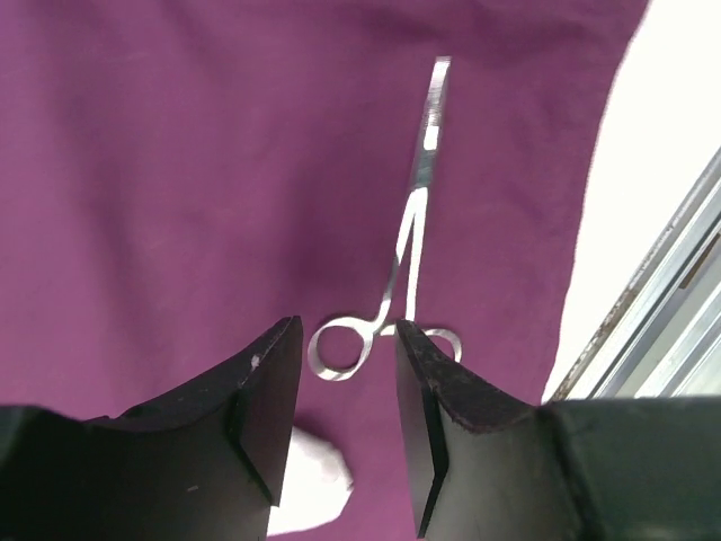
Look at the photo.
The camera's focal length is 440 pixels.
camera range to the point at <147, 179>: 14.9 centimetres
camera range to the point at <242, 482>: 8.7 centimetres
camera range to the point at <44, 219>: 15.1 centimetres
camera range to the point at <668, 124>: 15.9 centimetres
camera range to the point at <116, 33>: 13.3 centimetres
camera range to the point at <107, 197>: 15.0 centimetres
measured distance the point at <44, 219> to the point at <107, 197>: 2.4 centimetres
